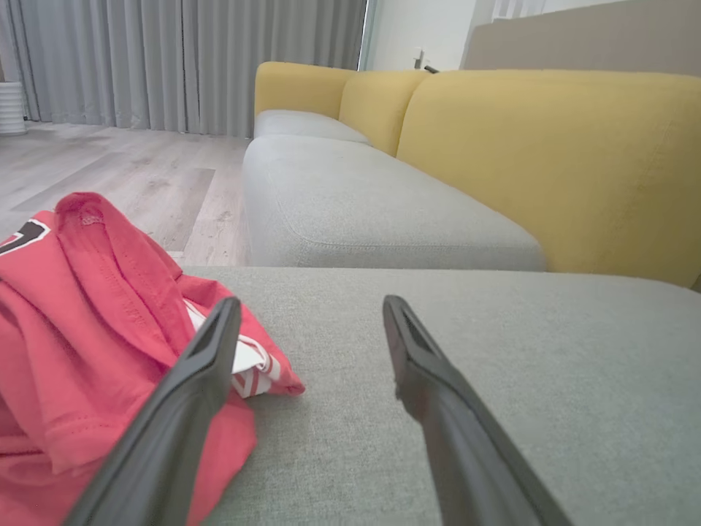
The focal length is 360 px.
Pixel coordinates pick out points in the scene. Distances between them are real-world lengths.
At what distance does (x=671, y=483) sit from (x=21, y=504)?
35.7 cm

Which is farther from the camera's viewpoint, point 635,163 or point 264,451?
point 635,163

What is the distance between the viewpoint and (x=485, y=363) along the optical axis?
0.971 ft

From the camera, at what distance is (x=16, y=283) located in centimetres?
15.1

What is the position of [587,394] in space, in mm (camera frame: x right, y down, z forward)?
(182, 101, 286)

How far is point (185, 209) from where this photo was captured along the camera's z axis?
1.528 meters

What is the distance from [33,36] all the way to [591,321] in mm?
4092

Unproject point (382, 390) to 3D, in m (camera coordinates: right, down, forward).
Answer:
(0.022, 0.090, 0.251)

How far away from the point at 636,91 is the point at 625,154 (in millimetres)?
125

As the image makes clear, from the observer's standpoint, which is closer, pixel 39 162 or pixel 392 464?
pixel 392 464

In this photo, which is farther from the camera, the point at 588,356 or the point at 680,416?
the point at 588,356

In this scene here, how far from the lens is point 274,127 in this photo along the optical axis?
1841 millimetres

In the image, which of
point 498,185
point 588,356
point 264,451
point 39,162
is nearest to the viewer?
point 264,451

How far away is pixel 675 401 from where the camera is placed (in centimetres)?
29.8

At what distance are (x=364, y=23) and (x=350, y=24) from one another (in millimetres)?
129

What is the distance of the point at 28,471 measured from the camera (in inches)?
5.38

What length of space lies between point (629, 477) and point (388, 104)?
1771 millimetres

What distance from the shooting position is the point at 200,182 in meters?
1.896

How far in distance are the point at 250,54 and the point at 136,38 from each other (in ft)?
3.116

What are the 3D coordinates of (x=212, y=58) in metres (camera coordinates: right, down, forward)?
(-1.214, -1.808, 3.064)

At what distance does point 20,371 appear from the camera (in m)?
0.131

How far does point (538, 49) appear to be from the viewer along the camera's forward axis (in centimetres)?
133.5

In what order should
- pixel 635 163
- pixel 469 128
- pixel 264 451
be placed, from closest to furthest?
1. pixel 264 451
2. pixel 635 163
3. pixel 469 128
